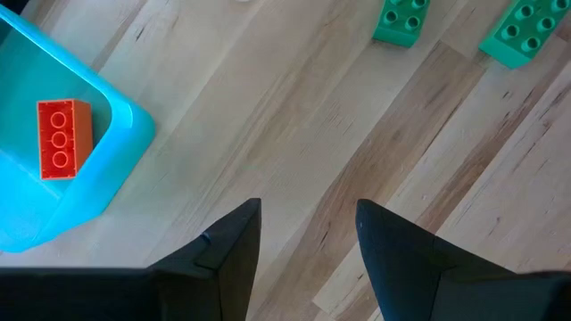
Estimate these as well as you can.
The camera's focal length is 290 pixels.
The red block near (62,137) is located 0.239 m from the end effector's fingertips.
